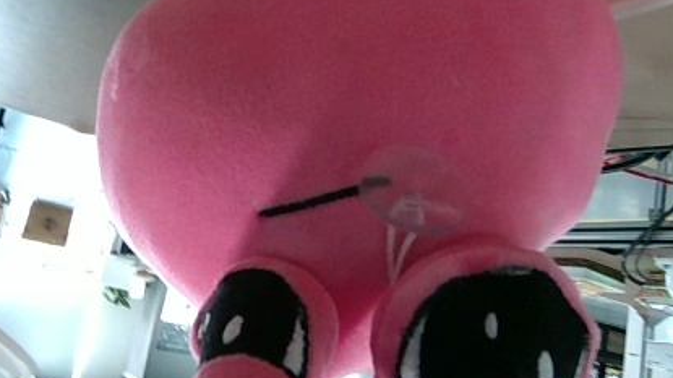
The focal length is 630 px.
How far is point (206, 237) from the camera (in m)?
0.166
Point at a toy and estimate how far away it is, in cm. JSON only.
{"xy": [357, 119], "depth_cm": 15.7}
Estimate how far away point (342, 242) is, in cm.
15.7
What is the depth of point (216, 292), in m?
0.150
